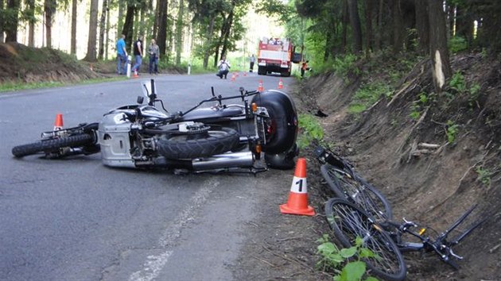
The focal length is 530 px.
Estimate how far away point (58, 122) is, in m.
8.88
